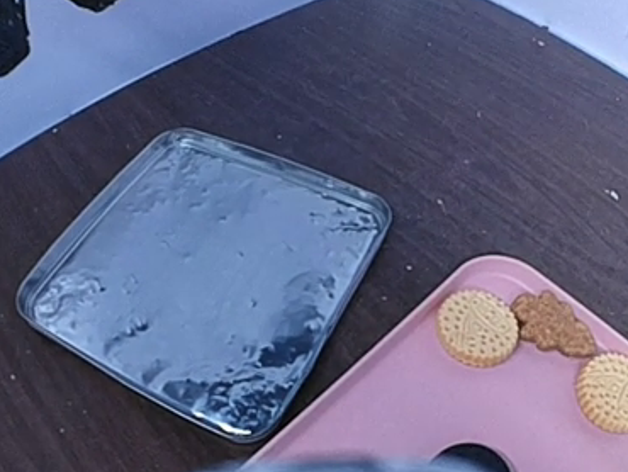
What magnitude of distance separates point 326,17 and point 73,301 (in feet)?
1.23

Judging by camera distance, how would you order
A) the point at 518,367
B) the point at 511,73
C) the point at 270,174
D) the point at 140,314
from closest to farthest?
the point at 518,367 < the point at 140,314 < the point at 270,174 < the point at 511,73

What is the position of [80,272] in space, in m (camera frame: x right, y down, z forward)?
(-0.149, 0.021, 0.347)

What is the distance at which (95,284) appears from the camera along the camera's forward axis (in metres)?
0.34

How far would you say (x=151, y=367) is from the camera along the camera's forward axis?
0.31 metres

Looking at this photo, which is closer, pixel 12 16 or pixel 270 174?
pixel 12 16

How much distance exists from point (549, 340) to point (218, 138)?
0.27 m

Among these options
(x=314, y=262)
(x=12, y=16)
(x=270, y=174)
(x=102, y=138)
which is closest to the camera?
(x=12, y=16)

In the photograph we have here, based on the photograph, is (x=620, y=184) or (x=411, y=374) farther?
(x=620, y=184)

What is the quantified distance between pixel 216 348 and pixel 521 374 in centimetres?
17.2

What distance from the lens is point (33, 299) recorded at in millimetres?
334

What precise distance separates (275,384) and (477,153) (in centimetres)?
23.6

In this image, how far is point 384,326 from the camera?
1.073 feet

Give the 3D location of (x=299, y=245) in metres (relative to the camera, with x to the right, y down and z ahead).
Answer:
(-0.009, 0.006, 0.361)

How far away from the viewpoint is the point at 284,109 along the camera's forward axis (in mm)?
454

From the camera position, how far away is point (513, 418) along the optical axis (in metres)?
0.28

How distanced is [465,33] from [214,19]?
0.26m

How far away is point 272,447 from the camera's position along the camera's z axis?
268 mm

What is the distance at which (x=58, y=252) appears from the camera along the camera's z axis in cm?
35.3

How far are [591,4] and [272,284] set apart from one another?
0.46 meters

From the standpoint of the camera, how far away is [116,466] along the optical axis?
0.892 ft

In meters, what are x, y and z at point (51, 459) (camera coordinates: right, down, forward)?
(-0.144, 0.117, 0.273)

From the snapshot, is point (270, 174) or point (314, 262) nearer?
point (314, 262)
